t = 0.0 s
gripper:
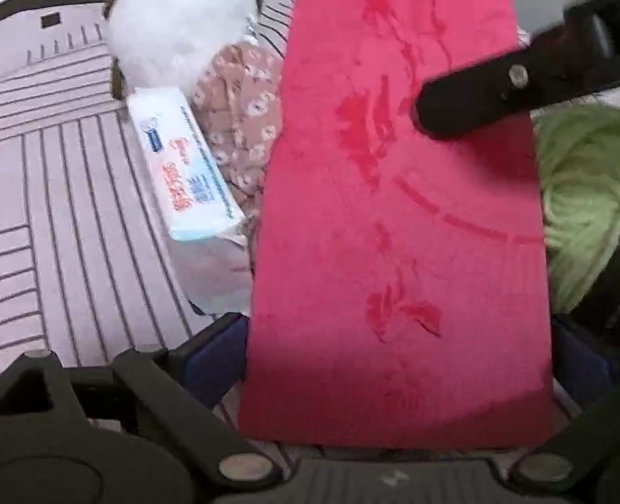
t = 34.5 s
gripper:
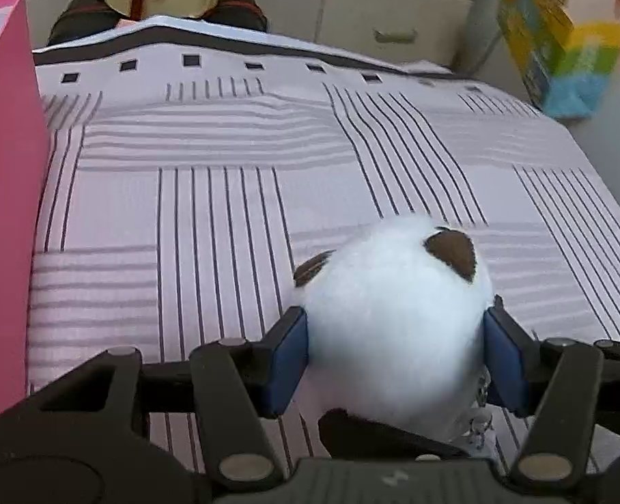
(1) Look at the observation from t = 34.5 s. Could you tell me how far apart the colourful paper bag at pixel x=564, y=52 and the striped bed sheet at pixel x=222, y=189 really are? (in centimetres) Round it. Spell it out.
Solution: Fifty-four centimetres.
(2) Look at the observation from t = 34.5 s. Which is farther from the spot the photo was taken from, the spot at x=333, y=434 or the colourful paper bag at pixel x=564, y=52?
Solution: The colourful paper bag at pixel x=564, y=52.
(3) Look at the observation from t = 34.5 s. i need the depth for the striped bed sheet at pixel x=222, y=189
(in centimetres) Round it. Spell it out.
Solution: Thirty centimetres.
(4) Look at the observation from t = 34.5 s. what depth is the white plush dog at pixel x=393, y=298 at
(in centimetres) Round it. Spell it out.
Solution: Fourteen centimetres.
